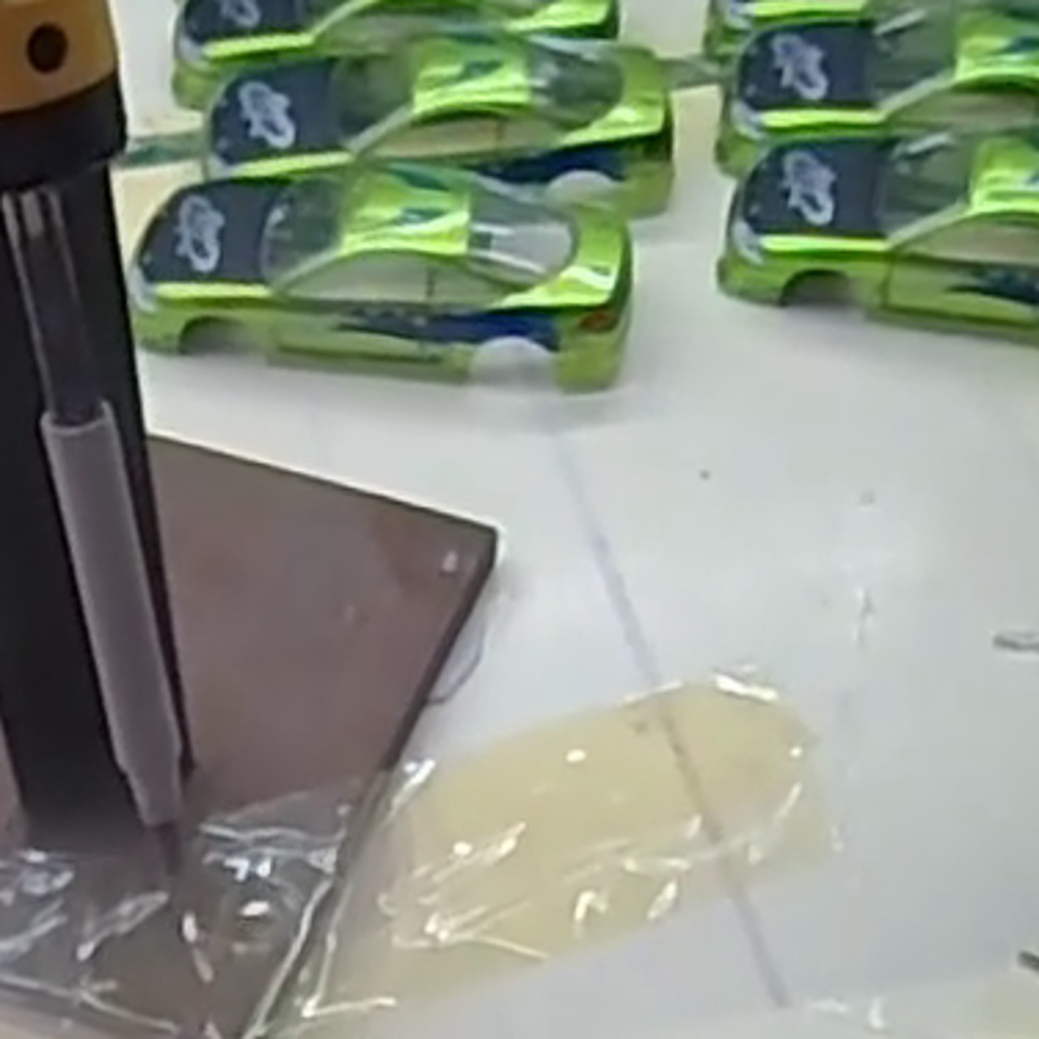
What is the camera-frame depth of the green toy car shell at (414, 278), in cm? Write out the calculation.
Edge pixels: (136, 246), (631, 294)
Real size across the line of sight ~ 12.9 cm
Apparent size = sqrt((631 - 136)**2 + (294 - 246)**2) = 497 px
Focal length ~ 1900 px
Depth = focal length * real size / apparent size = 1900 * 12.9 / 497 = 49.3 cm
